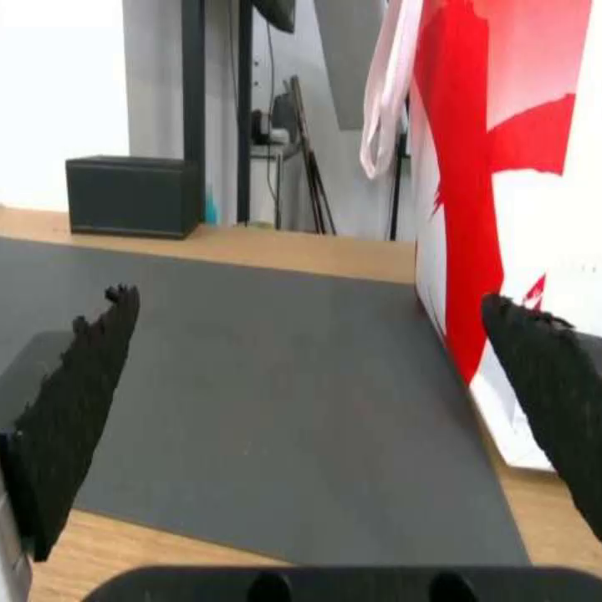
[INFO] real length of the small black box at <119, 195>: 8.8 inches
